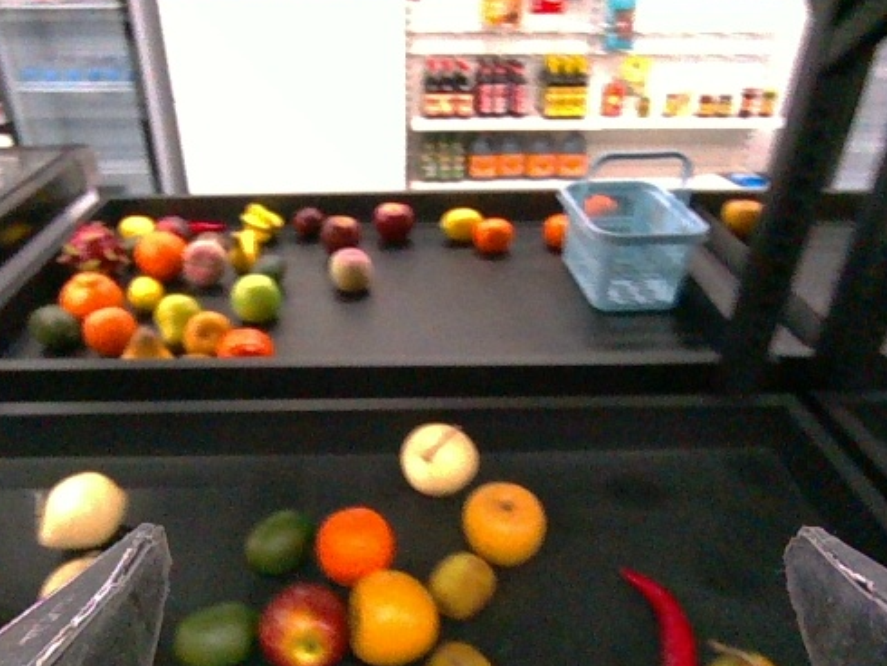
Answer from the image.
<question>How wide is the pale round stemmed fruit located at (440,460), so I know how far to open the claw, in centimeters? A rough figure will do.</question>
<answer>10 centimeters</answer>
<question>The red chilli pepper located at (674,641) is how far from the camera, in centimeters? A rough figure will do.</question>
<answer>71 centimeters</answer>
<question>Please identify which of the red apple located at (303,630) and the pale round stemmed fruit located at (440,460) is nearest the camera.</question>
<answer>the red apple</answer>
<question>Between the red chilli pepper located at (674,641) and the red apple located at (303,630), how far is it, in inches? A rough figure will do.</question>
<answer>14 inches</answer>
